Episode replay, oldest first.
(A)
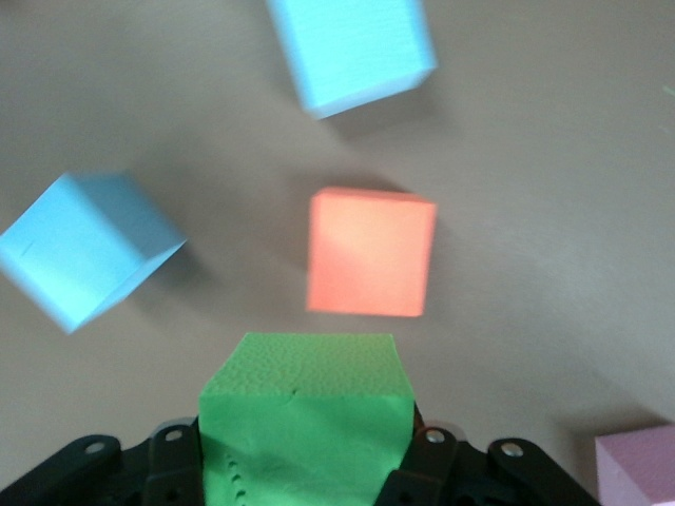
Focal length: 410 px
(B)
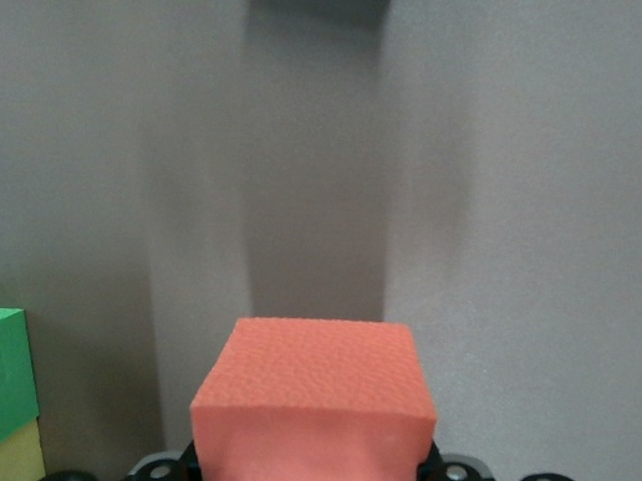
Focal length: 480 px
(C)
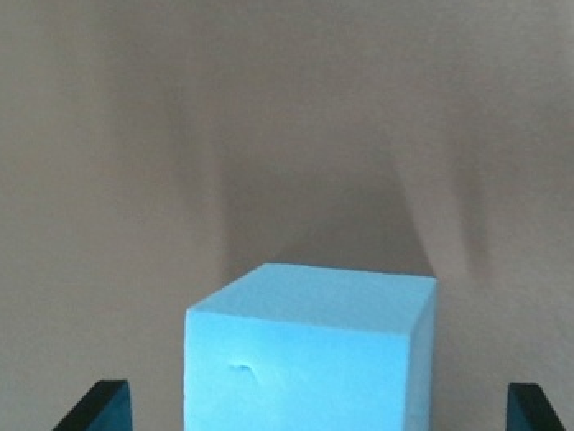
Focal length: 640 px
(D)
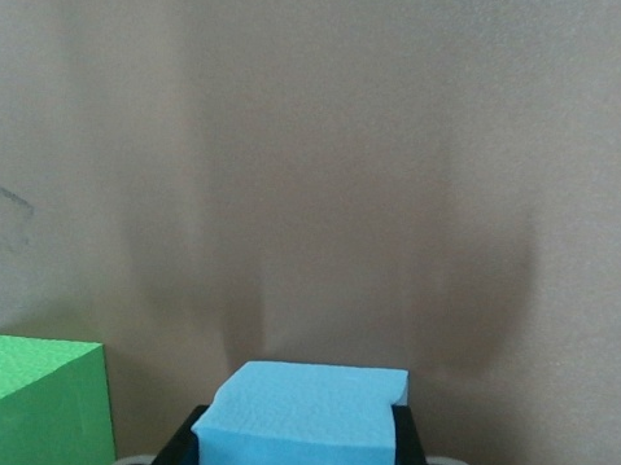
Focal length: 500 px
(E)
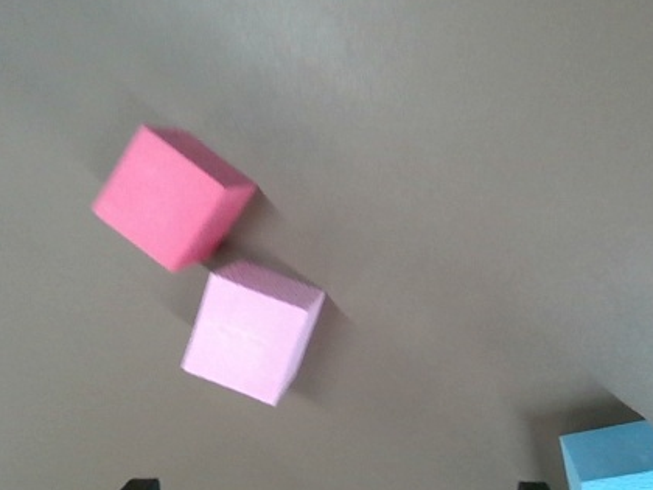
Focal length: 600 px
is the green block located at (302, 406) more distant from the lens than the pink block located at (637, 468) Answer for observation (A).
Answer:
No.
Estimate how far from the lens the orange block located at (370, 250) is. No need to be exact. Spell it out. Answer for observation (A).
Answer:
Two hundred thirteen millimetres.
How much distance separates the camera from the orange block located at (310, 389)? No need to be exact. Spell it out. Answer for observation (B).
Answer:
One hundred twenty millimetres.
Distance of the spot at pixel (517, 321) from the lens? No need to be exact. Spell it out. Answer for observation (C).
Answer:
One hundred ninety-eight millimetres.
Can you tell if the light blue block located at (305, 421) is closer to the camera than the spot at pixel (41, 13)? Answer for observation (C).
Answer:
Yes.
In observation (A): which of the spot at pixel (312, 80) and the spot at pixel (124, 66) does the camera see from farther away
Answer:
The spot at pixel (124, 66).
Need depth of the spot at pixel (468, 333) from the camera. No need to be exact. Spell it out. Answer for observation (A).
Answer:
Two hundred eighty-four millimetres.
